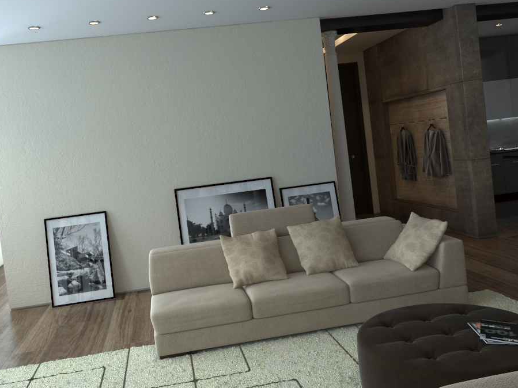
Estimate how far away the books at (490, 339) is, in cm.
282.2
